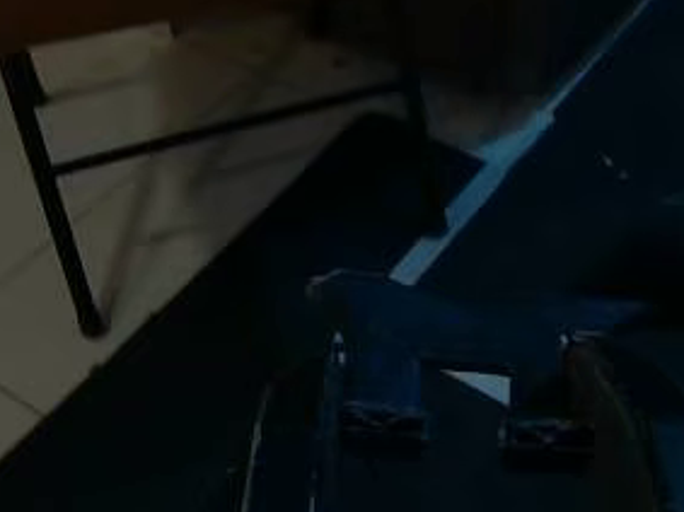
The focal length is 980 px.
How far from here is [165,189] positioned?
3.811 ft

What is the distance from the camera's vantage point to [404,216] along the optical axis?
1.108 metres

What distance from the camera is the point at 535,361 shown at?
0.346 feet

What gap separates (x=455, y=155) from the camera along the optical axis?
1177 mm

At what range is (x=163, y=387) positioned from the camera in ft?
3.177

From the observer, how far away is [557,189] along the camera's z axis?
1130 mm

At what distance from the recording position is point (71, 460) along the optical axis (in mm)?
922

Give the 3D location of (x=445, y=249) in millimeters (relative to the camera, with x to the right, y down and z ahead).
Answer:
(113, -7, 1072)

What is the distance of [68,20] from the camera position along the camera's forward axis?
0.702m

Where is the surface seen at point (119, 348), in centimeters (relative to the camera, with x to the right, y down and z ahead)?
(-22.3, 9.3, 100.5)

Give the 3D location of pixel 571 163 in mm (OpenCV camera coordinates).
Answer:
(272, -111, 1158)

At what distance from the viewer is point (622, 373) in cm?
10.0
